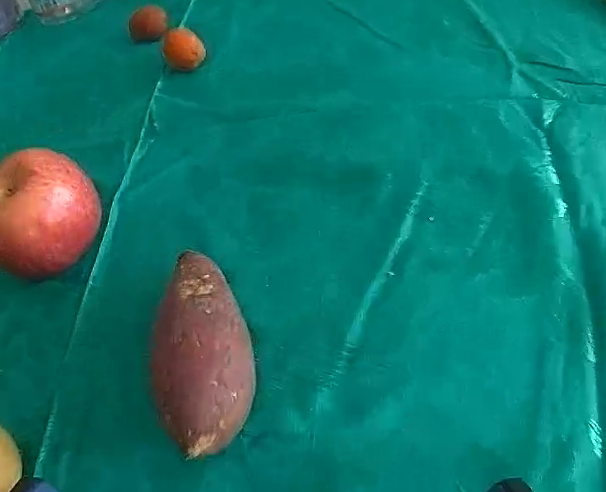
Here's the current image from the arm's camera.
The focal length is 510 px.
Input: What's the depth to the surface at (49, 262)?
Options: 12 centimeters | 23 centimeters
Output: 23 centimeters
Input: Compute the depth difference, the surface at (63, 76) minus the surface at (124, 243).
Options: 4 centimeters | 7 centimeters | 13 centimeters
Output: 13 centimeters
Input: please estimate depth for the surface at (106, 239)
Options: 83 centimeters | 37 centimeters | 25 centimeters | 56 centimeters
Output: 25 centimeters
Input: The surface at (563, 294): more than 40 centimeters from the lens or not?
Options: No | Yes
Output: No
